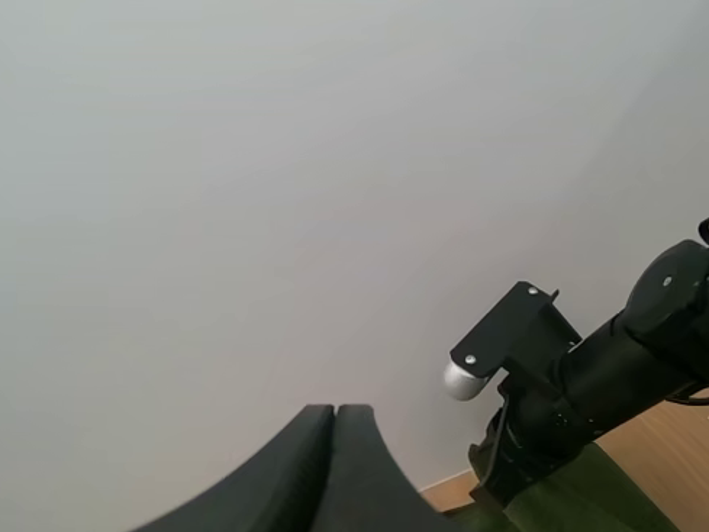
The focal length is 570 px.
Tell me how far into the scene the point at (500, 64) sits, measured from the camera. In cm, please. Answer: 42.1 centimetres
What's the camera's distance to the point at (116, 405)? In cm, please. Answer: 49.7 centimetres
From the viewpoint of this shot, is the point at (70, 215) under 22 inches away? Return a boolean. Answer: true
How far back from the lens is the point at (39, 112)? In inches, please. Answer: 15.3 inches
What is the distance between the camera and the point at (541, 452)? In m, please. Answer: 0.374 metres
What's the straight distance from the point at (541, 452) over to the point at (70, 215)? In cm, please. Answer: 37.4 centimetres
